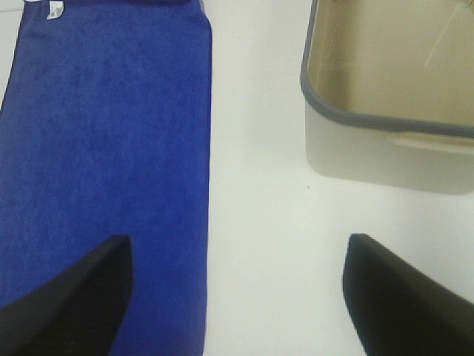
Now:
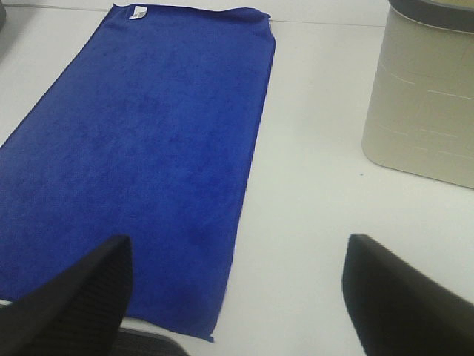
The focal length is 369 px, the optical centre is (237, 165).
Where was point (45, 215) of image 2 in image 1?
[39, 282]
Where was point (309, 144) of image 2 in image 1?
[259, 160]
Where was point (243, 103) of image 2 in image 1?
[190, 120]
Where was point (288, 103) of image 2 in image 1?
[233, 112]
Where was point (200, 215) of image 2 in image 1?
[172, 257]
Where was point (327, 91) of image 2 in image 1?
[270, 89]
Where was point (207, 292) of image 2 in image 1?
[191, 328]
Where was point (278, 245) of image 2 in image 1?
[243, 274]
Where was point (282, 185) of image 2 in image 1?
[239, 212]
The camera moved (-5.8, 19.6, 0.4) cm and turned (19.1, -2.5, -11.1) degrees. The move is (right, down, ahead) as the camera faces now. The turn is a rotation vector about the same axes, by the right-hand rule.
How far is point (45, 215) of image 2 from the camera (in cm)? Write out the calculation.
Same point in image 1: (39, 282)
Lens distortion: small
With the camera's turn undone = (39, 282) rotated by (-19.1, 2.5, 11.1) degrees = (-5, 385)
Disparity in y = 385 - 215 = 170 px
Pixels from centre = 385 - 165 = 220 px
Depth = (focal length · move down - pixels from centre · move ahead) / disparity = (369 · 19.6 - 220 · 0.4) / 170 = (7232.4 - 88) / 170 = 7144.4 / 170 = 42.0 cm
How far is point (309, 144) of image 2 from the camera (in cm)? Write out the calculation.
Same point in image 1: (259, 160)
Lens distortion: small
With the camera's turn undone = (259, 160) rotated by (-19.1, 2.5, 11.1) degrees = (265, 293)
Disparity in y = 293 - 144 = 149 px
Pixels from centre = 293 - 165 = 128 px
Depth = (focal length · move down - pixels from centre · move ahead) / disparity = (369 · 19.6 - 128 · 0.4) / 149 = (7232.4 - 51.2) / 149 = 7181.2 / 149 = 48.2 cm
